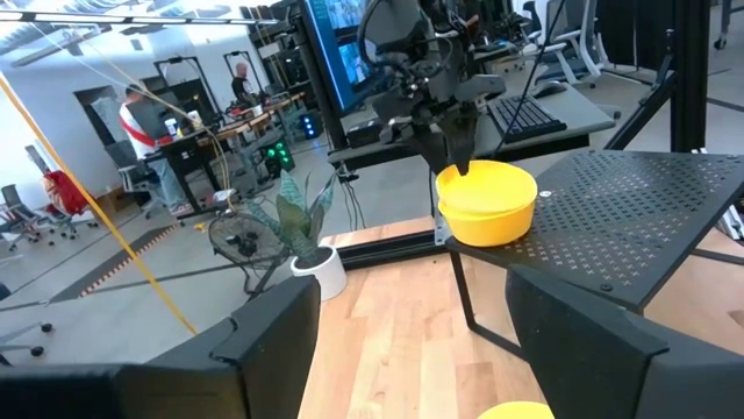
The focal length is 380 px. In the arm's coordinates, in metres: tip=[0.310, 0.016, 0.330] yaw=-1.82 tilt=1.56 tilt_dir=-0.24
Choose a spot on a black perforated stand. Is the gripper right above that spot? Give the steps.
Black perforated stand: at (631, 205)
Going straight down, the gripper lands: below the picture
Offset right in the picture ≈ 0.250 m
Offset up in the picture ≈ 0.316 m
Picture right, in the arm's axes = (cos(yaw), sin(yaw)) = (cos(-1.82), sin(-1.82)) = (-0.247, -0.969)
Picture up, in the arm's axes = (-sin(yaw), cos(yaw)) = (0.969, -0.247)
Move = offset right * picture right + offset up * picture up = 0.250 * (-0.247, -0.969) + 0.316 * (0.969, -0.247) = (0.244, -0.320) m
Target = tip + move = (0.310, 0.016) + (0.244, -0.320) = (0.554, -0.304) m
Length of the move = sqrt(0.244^2 + (-0.320)^2) = 0.402 m
Lined up (within 0.02 m)? 0.402 >= 0.02, so no
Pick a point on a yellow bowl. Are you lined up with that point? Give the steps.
Yellow bowl: at (496, 187)
Going straight down, the gripper lands: below the picture
Offset right in the picture ≈ 0.110 m
Offset up in the picture ≈ 0.348 m
Picture right, in the arm's axes = (cos(yaw), sin(yaw)) = (cos(-1.82), sin(-1.82)) = (-0.247, -0.969)
Picture up, in the arm's axes = (-sin(yaw), cos(yaw)) = (0.969, -0.247)
Move = offset right * picture right + offset up * picture up = 0.110 * (-0.247, -0.969) + 0.348 * (0.969, -0.247) = (0.310, -0.193) m
Target = tip + move = (0.310, 0.016) + (0.310, -0.193) = (0.620, -0.177) m
Length of the move = sqrt(0.310^2 + (-0.193)^2) = 0.365 m
Lined up (within 0.02 m)? 0.365 >= 0.02, so no
